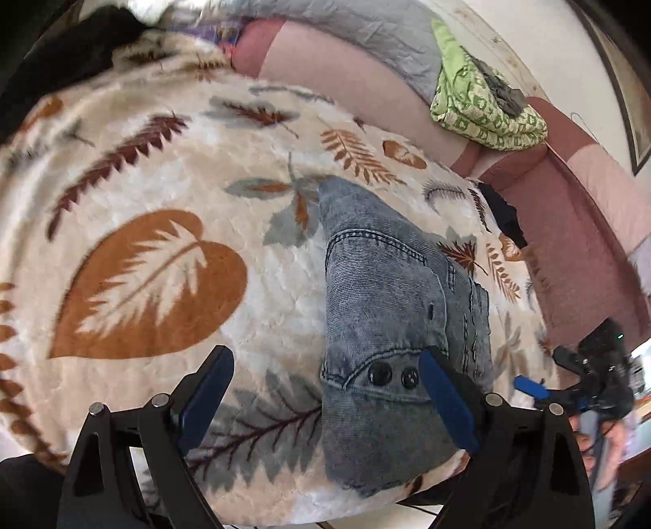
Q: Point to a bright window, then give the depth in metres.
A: I can't spot any bright window.
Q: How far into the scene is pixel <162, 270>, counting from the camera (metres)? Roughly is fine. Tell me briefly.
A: 0.14 metres.
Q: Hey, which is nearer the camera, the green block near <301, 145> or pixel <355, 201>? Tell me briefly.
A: I'd need a view that shows the green block, and this one doesn't.
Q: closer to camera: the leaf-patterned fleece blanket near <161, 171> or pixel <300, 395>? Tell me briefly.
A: It's pixel <300, 395>.
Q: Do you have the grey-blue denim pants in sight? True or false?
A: True
